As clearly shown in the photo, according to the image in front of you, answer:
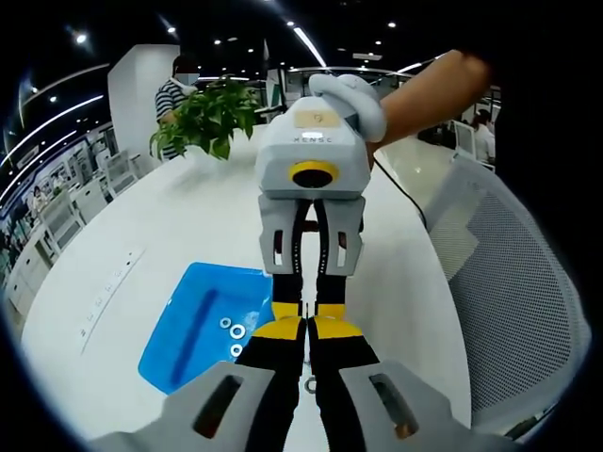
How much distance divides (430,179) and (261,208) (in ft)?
9.82

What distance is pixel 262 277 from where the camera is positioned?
0.22m

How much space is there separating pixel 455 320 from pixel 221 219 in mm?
459

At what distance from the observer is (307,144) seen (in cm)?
9.3

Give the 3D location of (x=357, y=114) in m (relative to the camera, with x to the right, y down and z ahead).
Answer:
(0.031, -0.068, 0.103)

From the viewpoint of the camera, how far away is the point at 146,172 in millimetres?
2117

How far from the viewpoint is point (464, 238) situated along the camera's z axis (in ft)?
0.95

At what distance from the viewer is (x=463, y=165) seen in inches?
11.11

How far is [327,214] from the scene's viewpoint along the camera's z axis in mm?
153

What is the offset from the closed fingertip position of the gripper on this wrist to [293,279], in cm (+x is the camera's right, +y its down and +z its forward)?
(-1.3, -1.9, 3.1)

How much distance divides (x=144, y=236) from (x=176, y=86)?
137.4 centimetres

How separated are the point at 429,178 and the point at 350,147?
3.04 metres

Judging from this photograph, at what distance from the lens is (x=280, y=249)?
0.15m

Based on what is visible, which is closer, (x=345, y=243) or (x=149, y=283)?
(x=345, y=243)

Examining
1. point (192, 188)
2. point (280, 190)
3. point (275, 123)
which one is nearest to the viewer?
point (275, 123)

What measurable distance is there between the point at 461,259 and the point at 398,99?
307mm

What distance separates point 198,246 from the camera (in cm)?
33.7

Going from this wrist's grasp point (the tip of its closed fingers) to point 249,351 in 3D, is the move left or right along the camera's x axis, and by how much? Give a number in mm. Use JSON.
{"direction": "left", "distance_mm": 26}

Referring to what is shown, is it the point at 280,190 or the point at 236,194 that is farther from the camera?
the point at 236,194

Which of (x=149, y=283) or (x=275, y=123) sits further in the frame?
(x=149, y=283)

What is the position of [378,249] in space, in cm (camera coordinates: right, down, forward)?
(11.9, 3.6, 31.0)

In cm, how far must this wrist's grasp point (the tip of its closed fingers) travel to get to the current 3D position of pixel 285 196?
8.9

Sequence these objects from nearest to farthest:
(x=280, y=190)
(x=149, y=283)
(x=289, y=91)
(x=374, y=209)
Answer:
(x=280, y=190)
(x=149, y=283)
(x=374, y=209)
(x=289, y=91)

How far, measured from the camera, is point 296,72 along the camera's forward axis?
4.46 meters

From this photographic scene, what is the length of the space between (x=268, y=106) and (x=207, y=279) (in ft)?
6.44

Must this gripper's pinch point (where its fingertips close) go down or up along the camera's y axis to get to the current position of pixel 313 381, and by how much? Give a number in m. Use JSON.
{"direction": "down", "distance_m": 0.099}

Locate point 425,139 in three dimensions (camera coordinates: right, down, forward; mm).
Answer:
(3053, -2227, 4062)
